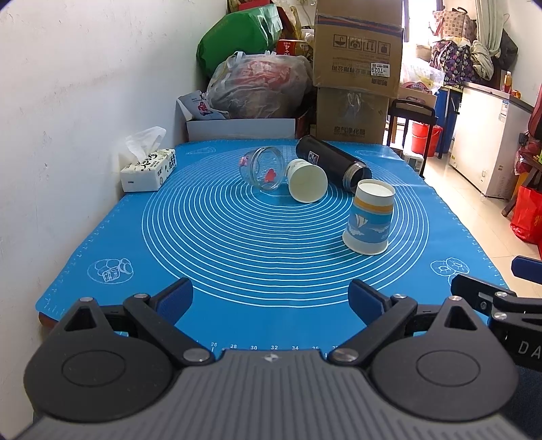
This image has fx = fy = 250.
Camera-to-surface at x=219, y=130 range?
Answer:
about 766 mm
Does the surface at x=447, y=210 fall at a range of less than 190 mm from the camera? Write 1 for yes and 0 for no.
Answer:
0
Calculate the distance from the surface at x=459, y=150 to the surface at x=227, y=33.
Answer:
about 2153 mm
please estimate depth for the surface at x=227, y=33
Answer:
about 725 mm
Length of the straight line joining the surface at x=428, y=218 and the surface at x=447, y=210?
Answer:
about 75 mm
